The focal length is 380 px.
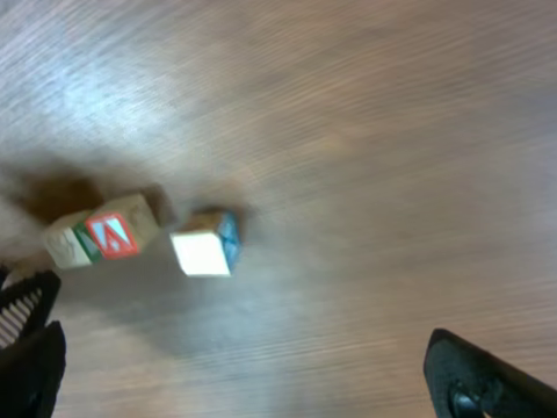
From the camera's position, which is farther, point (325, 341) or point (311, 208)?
point (325, 341)

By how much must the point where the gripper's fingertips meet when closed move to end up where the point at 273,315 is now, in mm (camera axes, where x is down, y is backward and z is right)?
(44, -187, 5)

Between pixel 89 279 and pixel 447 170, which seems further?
pixel 89 279

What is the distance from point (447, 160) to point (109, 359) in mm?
329

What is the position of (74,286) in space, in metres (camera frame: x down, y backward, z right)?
(0.065, -0.303, -0.172)

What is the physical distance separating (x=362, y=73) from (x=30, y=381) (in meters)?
0.185

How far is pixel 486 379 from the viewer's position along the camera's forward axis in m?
0.076

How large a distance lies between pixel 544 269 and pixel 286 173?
160mm

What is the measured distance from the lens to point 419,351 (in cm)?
27.5

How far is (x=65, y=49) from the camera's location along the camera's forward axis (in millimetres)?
209

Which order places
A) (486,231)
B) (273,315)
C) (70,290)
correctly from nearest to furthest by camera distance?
(486,231) < (273,315) < (70,290)

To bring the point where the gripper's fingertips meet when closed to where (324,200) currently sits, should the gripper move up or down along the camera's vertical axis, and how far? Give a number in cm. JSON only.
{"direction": "up", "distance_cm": 4.0}

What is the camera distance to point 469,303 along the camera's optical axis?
0.249 metres

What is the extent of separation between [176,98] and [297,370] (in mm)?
228

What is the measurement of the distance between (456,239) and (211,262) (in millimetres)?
145

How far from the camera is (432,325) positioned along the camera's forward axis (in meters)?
0.262

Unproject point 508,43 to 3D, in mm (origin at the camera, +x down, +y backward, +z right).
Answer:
(-75, -180, 104)

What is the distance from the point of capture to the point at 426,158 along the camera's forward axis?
21.0 cm

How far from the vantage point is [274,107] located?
20.8cm

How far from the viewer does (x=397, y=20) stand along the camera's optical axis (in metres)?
0.181

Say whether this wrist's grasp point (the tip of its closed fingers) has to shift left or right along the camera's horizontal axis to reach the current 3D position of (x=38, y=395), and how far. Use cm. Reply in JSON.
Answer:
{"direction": "left", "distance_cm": 4.5}

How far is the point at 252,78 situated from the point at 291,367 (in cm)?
22.4

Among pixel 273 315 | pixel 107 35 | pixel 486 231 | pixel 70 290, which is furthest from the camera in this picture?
pixel 70 290

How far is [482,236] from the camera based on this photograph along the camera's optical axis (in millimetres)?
227

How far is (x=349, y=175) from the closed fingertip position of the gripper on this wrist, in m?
0.146

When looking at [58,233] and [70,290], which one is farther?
[70,290]

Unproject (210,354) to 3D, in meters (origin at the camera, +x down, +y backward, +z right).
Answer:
(0.123, -0.315, -0.058)
